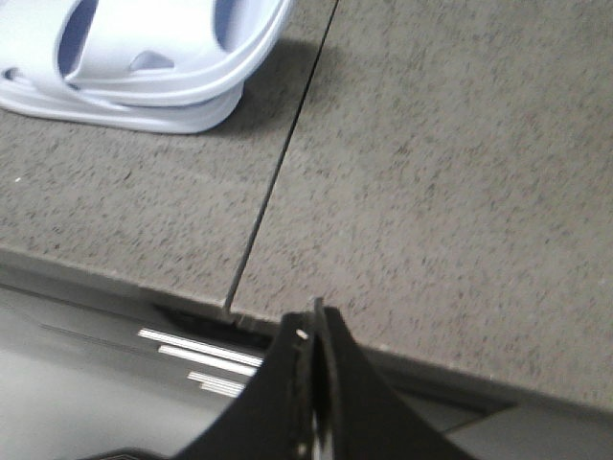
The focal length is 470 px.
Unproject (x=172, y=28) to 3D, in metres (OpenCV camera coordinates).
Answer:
(-0.080, -0.117, 0.291)

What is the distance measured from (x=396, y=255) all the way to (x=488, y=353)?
0.256ft

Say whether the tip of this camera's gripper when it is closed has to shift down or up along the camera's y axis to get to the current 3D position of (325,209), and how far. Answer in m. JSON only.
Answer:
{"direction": "up", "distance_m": 0.038}

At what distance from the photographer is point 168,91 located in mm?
312

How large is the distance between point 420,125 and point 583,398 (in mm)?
206

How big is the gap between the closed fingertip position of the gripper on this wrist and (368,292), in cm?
18.1

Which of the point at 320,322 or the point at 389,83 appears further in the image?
the point at 389,83

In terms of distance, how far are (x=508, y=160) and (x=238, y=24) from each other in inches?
8.24

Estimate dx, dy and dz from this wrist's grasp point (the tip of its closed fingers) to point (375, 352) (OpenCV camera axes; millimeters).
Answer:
(40, 47, 162)

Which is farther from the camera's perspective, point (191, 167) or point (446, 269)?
point (191, 167)

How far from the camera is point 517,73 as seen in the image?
382 mm

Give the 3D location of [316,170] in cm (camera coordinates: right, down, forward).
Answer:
(0.9, -3.5, 33.9)

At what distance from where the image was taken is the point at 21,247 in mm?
312

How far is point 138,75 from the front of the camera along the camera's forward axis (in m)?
0.31

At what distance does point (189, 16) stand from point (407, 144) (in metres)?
0.17

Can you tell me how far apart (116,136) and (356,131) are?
181mm

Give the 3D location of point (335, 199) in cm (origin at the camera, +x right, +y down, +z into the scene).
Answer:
(2.2, -1.3, 32.7)

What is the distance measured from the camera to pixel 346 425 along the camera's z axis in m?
0.07

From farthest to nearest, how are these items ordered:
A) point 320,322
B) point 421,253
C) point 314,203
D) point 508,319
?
point 314,203 > point 421,253 > point 508,319 > point 320,322

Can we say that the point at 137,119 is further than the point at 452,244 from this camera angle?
Yes

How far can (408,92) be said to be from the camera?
37.5 cm

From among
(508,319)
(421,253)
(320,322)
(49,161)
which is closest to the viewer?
(320,322)

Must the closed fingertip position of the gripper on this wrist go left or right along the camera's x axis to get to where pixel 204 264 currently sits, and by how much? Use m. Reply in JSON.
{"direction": "left", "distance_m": 0.067}

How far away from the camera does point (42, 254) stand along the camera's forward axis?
1.017 ft

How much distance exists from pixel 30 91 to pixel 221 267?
0.20m

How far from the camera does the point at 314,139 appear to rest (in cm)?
35.3

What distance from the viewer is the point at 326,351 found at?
0.09 metres
